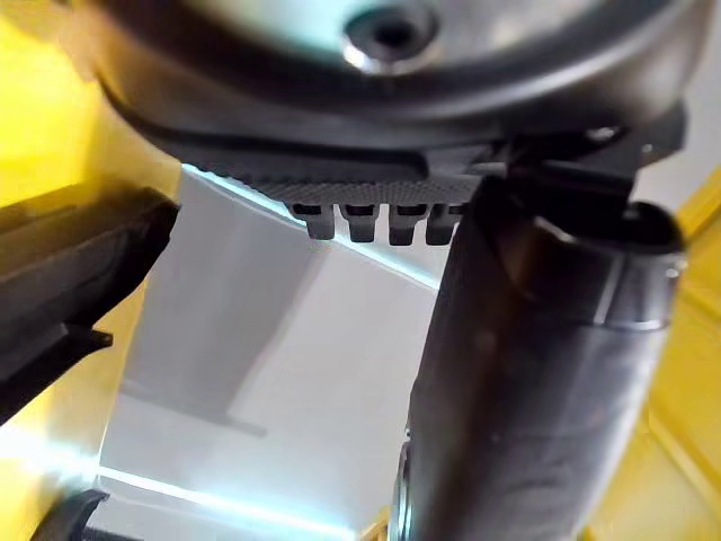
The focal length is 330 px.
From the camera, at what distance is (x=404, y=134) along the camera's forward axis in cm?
5.3

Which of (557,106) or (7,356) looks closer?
(557,106)

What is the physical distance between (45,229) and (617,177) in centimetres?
27.9

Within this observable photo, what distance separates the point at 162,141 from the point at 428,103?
0.142 feet

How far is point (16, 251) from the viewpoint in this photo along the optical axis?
18.2cm

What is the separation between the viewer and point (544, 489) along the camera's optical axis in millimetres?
56

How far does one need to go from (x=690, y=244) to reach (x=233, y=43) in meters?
0.350

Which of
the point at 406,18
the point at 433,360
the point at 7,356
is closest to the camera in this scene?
the point at 406,18

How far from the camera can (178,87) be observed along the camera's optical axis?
1.93 inches

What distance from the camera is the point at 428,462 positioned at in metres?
0.069

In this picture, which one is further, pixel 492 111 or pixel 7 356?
pixel 7 356

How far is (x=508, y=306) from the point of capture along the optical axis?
51 millimetres

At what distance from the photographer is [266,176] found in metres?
0.061

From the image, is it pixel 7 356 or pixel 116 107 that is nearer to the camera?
pixel 116 107

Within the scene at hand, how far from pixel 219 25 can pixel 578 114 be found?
5.1 centimetres

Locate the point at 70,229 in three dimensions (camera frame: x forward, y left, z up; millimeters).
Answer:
(214, 196, 38)

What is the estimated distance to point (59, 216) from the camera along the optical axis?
0.708 ft

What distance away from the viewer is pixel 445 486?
0.211 ft

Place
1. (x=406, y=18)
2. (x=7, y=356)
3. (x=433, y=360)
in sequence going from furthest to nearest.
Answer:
(x=7, y=356)
(x=433, y=360)
(x=406, y=18)

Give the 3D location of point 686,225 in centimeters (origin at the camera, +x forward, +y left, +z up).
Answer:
(27.5, -25.5, 5.1)

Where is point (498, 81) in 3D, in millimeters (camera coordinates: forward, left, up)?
(47, -17, 29)

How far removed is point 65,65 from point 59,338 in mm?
168

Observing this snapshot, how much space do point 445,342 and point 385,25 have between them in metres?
0.050
